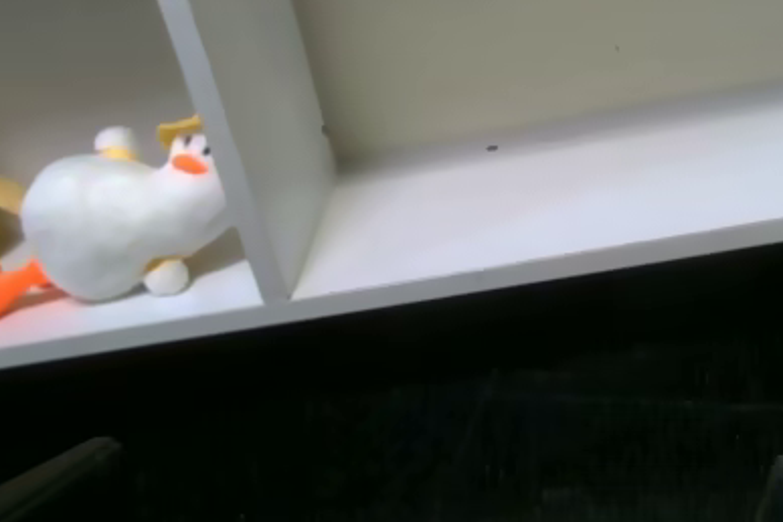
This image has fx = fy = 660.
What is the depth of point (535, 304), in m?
0.43
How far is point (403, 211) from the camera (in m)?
0.40
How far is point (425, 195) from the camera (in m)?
0.41
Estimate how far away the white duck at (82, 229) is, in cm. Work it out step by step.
Physical span ≈ 7.4 cm
Opposite edges: (71, 156), (94, 300)
Span in pixels = √((94 - 71)² + (300 - 156)²) = 146 px
Depth = focal length · physical span / span in pixels = 660 · 7.4 / 146 = 33.5 cm
